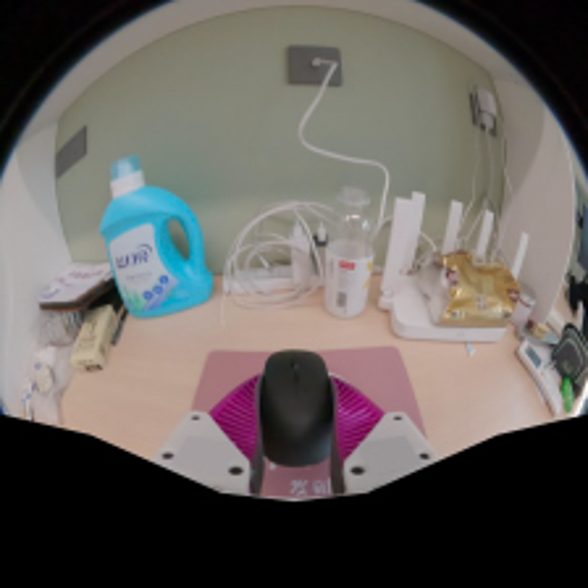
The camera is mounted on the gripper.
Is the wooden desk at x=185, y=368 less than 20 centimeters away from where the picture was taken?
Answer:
No
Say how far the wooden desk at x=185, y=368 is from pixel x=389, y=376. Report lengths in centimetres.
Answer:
Around 27 centimeters.
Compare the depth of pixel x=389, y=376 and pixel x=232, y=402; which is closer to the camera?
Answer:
I'd say pixel x=232, y=402.
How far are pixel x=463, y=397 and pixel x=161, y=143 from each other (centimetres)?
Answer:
Around 62 centimeters, point to point.
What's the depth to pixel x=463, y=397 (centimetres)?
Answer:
Roughly 21 centimeters from the viewpoint.
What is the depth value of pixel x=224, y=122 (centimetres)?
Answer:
29 centimeters or so.
